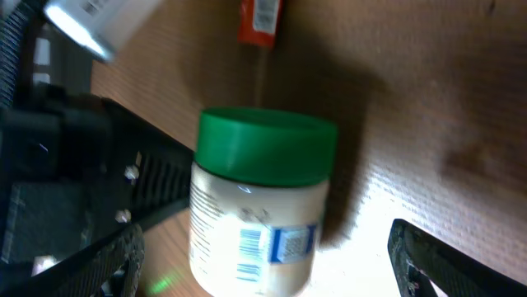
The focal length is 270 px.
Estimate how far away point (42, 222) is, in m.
0.083
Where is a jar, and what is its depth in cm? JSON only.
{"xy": [262, 166], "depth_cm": 10.6}
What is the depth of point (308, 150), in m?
0.109
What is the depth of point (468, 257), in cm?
6.7
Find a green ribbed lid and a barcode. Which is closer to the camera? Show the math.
Green ribbed lid: pixel (266, 148), depth: about 10.5 cm
Barcode: pixel (268, 27), depth: about 15.5 cm
Compare the depths: 10.5 < 15.5
Closer: green ribbed lid
